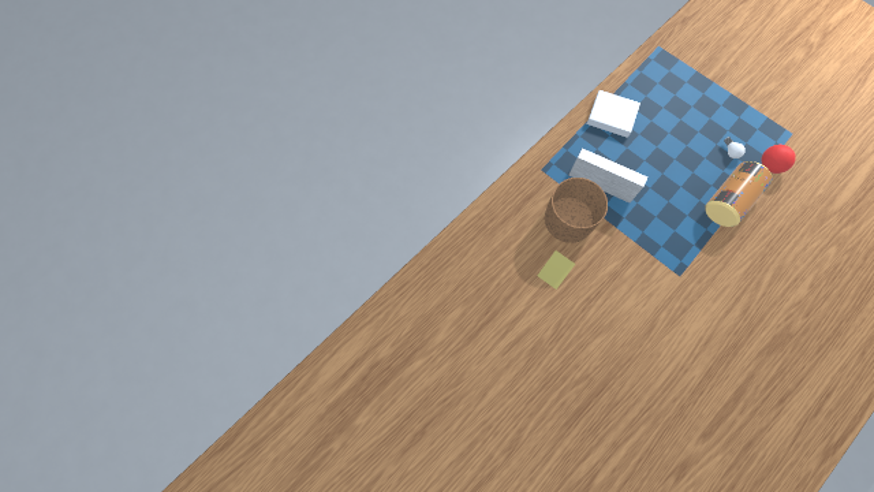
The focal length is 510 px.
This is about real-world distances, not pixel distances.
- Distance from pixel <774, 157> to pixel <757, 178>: 0.080 m
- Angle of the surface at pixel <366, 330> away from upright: 90°
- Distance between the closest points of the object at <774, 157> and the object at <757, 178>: 0.033 m
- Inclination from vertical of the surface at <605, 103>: 90°
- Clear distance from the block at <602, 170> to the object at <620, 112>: 0.106 m
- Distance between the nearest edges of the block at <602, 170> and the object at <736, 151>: 0.215 m
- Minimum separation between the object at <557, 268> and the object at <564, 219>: 0.032 m
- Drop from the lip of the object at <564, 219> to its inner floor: 0.078 m
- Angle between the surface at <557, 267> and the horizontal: 29°
